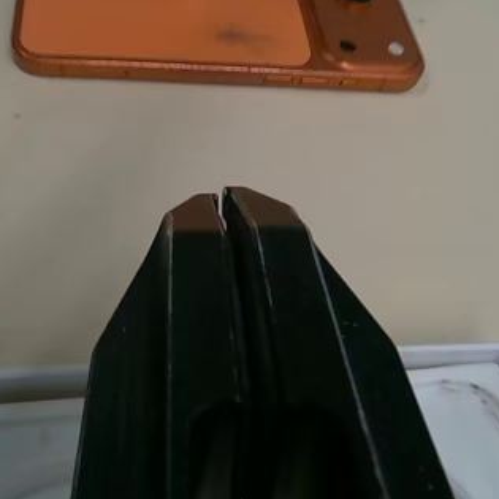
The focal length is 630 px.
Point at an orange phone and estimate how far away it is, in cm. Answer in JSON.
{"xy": [306, 24], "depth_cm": 25.5}
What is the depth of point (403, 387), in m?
0.061
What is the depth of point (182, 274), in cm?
6.9
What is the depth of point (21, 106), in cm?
22.3
